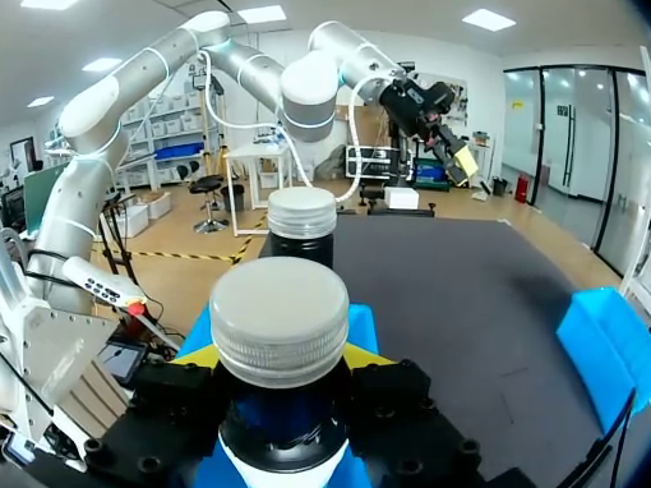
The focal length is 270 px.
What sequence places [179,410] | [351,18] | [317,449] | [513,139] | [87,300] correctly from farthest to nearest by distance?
[513,139], [351,18], [87,300], [317,449], [179,410]

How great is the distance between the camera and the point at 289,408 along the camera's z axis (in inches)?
2.95

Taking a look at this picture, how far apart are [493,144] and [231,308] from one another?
5.51m

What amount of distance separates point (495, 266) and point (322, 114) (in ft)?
1.47

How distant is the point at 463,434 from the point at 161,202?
3337 mm

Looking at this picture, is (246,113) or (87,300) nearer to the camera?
(87,300)

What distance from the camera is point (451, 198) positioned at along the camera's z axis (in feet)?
11.49

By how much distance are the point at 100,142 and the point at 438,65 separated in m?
4.93

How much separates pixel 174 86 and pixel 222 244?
10.770 ft

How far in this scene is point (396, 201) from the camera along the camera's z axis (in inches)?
99.71

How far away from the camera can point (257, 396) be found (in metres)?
0.07

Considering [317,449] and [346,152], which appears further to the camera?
[346,152]

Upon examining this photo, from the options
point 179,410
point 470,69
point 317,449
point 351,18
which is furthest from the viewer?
point 470,69

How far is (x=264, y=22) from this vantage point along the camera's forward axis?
9.479 ft

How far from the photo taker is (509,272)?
0.45 m

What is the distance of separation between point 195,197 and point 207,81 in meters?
3.25

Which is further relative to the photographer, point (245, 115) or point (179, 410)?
point (245, 115)

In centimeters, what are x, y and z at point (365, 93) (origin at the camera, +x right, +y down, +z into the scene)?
(7.4, -25.1, 40.2)

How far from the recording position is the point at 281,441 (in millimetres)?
76

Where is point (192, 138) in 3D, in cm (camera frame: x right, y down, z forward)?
(-212.8, -174.3, 377.8)

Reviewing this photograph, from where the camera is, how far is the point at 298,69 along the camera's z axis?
38.6cm

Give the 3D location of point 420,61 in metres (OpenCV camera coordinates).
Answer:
(1.687, -3.019, 3.576)

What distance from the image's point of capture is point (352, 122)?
0.42m
